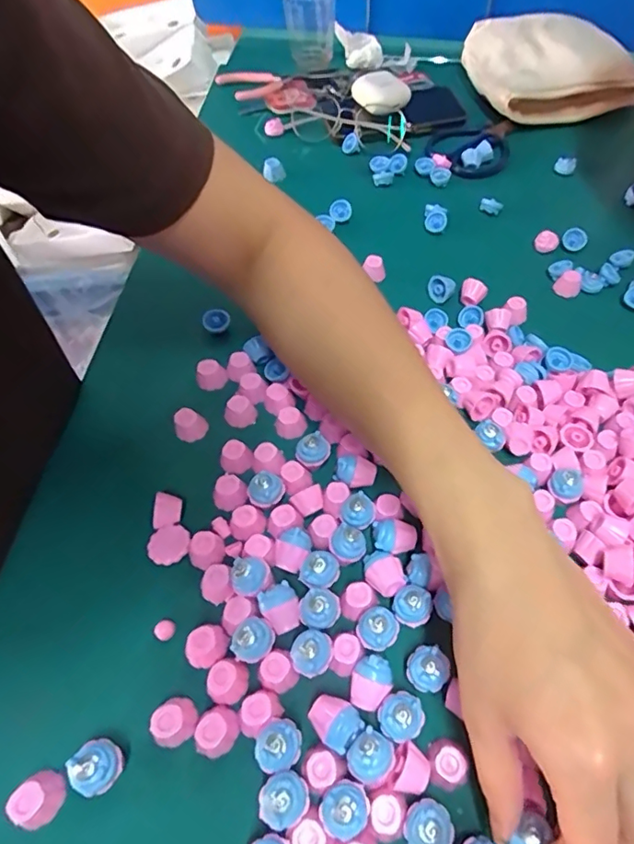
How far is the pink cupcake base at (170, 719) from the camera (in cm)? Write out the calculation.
Edge pixels: (174, 697), (174, 748)
Physical size ≈ 2.4 cm
Apparent size = 748 - 697 = 51 px
Focal length ≈ 520 px
Distance = focal length · physical size / apparent size = 520 · 2.4 / 51 = 24.5 cm
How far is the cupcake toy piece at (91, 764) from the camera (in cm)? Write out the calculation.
Edge pixels: (72, 790), (118, 745)
Physical size ≈ 2.8 cm
Apparent size = √((118 - 72)² + (790 - 745)²) = 64 px
Distance = focal length · physical size / apparent size = 520 · 2.8 / 64 = 22.8 cm
